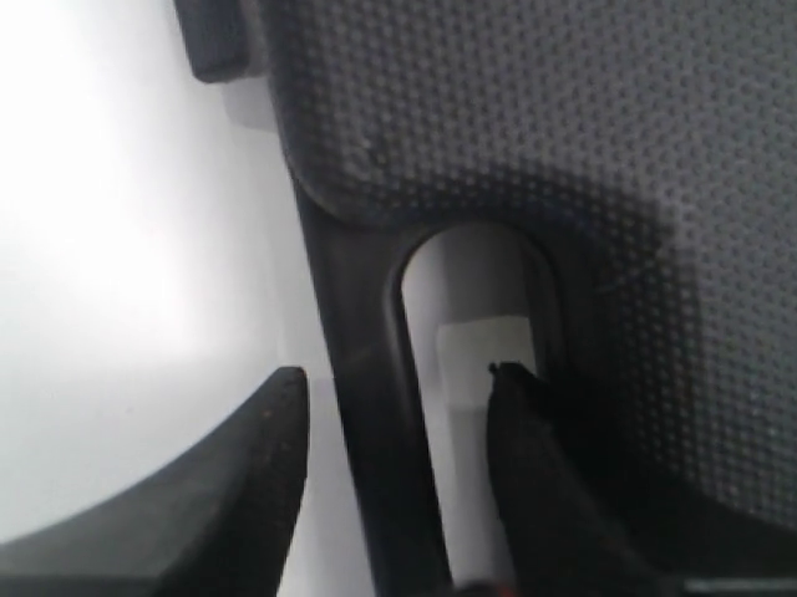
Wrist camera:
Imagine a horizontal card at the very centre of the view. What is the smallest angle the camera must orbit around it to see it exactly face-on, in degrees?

approx. 13°

